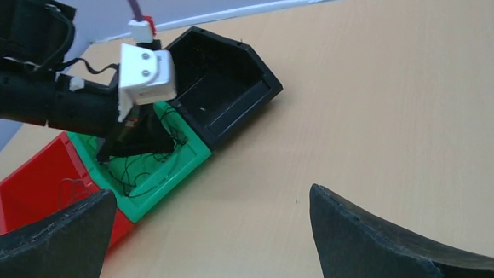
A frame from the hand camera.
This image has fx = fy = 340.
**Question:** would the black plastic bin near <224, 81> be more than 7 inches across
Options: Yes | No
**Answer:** No

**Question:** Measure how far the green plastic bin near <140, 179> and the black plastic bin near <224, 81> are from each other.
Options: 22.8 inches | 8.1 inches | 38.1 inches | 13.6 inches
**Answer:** 8.1 inches

